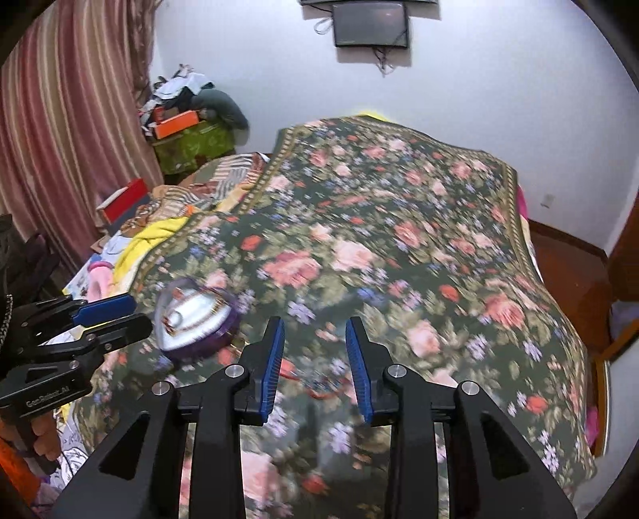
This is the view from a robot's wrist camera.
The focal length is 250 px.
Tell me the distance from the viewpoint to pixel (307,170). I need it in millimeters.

Approximately 598 millimeters.

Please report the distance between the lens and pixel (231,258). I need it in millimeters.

Roughly 329 millimeters from the viewpoint.

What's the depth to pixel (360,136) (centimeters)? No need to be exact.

Close to 66 centimeters.

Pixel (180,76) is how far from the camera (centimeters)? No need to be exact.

Pixel (180,76) sits about 112 centimeters away.

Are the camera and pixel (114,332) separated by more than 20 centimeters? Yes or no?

no

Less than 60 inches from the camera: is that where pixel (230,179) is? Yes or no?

yes

